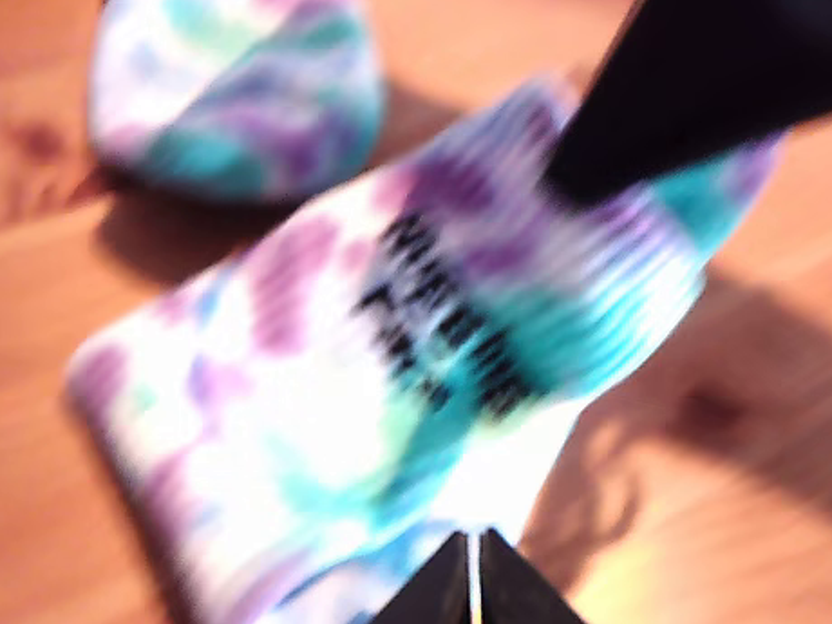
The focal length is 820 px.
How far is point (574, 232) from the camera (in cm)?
17.1
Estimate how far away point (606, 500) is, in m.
0.20
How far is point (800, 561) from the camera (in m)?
0.20
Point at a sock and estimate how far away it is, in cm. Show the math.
Location: (368, 386)
Opposite edges: (158, 531), (776, 145)
Size in the image = √((776 - 158)² + (531 - 145)²) = 729 px
Actual size ≈ 15.7 cm
Distance from the camera = focal length · actual size / size in the image = 820 · 15.7 / 729 = 17.7 cm
